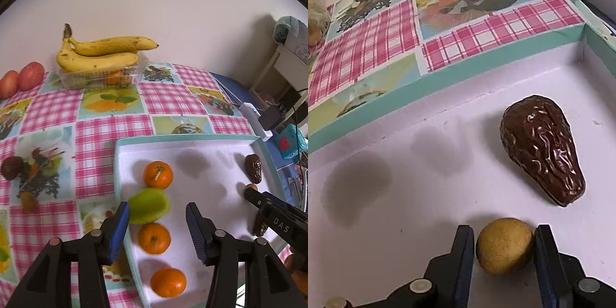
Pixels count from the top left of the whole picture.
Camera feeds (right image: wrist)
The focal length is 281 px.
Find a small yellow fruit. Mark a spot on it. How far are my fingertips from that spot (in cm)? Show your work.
Where the fingertips would meet: pixel (503, 238), depth: about 12.9 cm
Small yellow fruit: pixel (505, 245), depth: about 11.1 cm
Ahead = object depth - fingertip depth = 11.1 - 12.9 = -1.8 cm
Right of the fingertips: about 0.1 cm
Down from the fingertips: about -0.2 cm
Total distance = sqrt(ahead^2 + right^2 + down^2) = sqrt((-1.8)^2 + 0.1^2 + (-0.2)^2) = 1.8 cm
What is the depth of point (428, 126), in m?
0.175
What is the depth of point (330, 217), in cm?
16.0
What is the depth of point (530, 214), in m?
0.139
